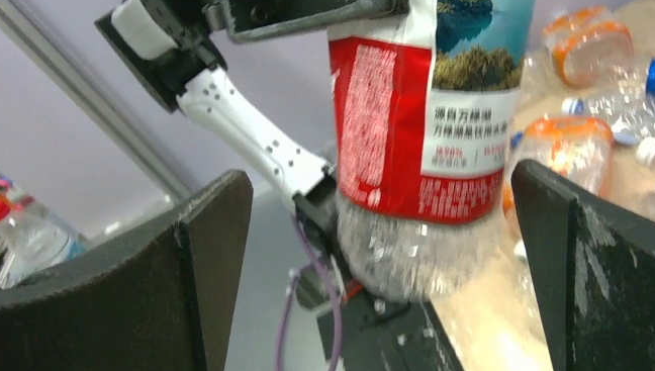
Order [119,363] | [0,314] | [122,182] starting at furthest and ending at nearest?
1. [122,182]
2. [119,363]
3. [0,314]

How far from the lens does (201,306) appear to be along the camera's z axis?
11.6 centimetres

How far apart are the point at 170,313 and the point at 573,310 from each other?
0.09 metres

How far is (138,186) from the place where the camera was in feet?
2.43

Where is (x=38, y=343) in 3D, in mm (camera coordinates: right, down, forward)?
(-43, 23, 69)

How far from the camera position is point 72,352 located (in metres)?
0.07

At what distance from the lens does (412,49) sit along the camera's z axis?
0.558 feet

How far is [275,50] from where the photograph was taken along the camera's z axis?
2.138 feet

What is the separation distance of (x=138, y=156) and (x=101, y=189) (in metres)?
0.09

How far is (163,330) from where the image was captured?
101mm

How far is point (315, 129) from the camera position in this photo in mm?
706

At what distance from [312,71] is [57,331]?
2.069 ft

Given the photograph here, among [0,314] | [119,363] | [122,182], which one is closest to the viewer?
[0,314]

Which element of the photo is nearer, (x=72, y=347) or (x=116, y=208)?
(x=72, y=347)

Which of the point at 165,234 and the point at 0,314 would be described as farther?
the point at 165,234

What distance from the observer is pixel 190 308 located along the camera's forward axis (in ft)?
0.37

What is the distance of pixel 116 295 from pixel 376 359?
48.0 centimetres

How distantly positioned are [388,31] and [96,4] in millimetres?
573

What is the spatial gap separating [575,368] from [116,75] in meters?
0.69

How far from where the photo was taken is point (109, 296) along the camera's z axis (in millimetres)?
83

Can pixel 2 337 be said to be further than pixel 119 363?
No

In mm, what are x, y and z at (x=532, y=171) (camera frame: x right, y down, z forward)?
(57, -4, 116)

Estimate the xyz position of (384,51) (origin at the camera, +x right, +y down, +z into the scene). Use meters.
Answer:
(0.024, -0.055, 0.180)
